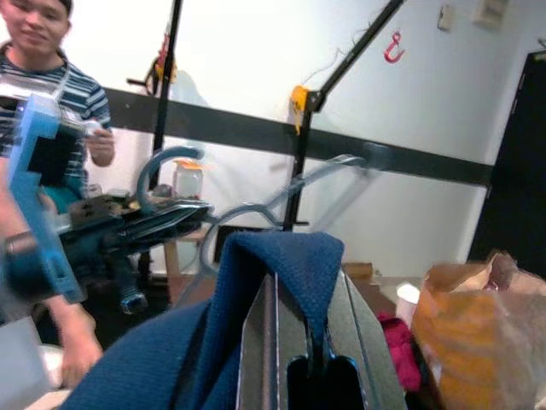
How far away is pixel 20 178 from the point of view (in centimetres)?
19.4

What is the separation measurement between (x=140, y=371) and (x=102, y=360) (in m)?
0.018

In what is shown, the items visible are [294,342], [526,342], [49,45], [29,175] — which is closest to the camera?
[294,342]

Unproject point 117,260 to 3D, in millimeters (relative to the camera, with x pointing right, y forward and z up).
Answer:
(-108, 239, -41)

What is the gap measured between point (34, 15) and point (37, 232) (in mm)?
1121

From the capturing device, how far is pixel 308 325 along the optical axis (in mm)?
71

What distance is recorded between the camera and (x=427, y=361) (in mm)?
542

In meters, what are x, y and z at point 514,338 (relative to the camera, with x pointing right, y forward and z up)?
(0.362, 0.513, -0.204)

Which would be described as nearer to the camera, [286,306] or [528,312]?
[286,306]

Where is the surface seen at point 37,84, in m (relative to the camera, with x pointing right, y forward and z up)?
(-0.747, 1.093, 0.370)

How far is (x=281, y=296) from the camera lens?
0.078m

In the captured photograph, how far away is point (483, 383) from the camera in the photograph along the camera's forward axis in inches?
20.22

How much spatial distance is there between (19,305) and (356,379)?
262mm

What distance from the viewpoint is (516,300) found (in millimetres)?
521

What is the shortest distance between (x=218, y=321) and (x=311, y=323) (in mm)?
27

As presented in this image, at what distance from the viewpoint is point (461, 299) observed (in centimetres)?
54.7

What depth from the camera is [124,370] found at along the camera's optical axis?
91 millimetres

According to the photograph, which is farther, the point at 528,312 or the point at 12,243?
the point at 528,312

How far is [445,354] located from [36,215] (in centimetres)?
58.1

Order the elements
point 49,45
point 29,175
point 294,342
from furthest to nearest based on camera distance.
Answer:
point 49,45 > point 29,175 > point 294,342

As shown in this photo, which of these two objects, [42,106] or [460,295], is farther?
[460,295]

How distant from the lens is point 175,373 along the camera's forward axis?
3.38 inches

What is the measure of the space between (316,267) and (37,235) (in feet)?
0.651
